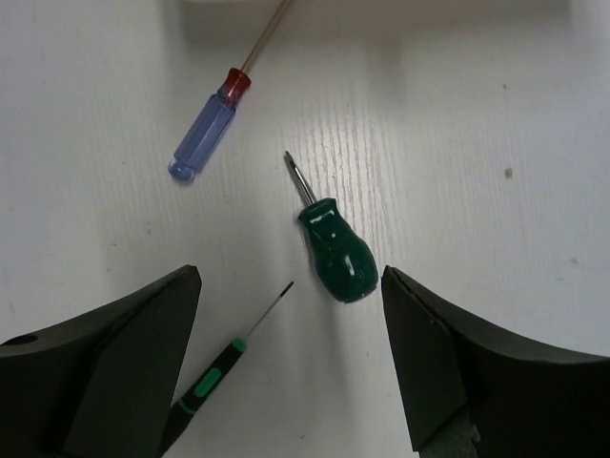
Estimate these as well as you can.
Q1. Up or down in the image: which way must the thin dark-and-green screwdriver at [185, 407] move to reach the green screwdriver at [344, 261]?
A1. up

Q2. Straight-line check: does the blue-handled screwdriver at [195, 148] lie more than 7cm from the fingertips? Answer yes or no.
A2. Yes

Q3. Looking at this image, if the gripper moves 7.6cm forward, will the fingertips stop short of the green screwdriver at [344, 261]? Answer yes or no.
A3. No

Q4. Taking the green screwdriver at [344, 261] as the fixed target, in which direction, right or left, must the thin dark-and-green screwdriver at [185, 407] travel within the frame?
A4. right

